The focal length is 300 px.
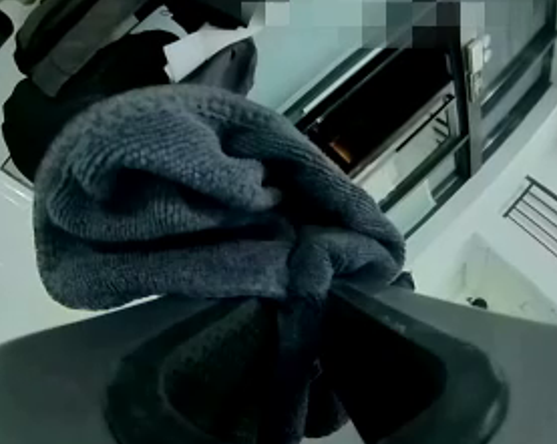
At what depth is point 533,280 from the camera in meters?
3.45

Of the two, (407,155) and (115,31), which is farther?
(407,155)

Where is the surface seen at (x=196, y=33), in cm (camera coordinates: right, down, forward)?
(-19.8, -42.3, 59.3)

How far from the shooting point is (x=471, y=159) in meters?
3.00

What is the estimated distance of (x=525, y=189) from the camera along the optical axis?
3.80 metres

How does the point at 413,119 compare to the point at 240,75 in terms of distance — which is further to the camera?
the point at 413,119

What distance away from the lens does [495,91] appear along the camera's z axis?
2635 millimetres

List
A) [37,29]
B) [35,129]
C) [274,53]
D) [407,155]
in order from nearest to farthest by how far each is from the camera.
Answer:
[37,29] → [35,129] → [274,53] → [407,155]

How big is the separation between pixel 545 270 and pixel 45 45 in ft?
16.73

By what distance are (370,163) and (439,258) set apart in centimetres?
223.1

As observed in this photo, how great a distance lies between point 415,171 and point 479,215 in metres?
1.63

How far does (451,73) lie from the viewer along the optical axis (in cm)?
198.7

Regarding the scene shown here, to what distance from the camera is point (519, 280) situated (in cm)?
369.1

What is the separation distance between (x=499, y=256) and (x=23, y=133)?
4.90m

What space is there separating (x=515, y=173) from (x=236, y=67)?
13.856 ft

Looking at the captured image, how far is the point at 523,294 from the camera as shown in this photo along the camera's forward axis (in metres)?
3.83

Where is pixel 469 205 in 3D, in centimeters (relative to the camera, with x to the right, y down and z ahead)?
(221.2, -8.9, 322.8)

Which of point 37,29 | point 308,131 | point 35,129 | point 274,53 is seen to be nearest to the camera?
point 37,29

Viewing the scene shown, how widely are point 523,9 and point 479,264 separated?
12.402 feet

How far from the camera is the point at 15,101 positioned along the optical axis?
1.834 ft

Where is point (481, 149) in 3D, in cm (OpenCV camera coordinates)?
(234.8, -72.0, 303.6)

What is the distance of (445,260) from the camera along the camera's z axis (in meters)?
3.96

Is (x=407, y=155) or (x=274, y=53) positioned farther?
(x=407, y=155)
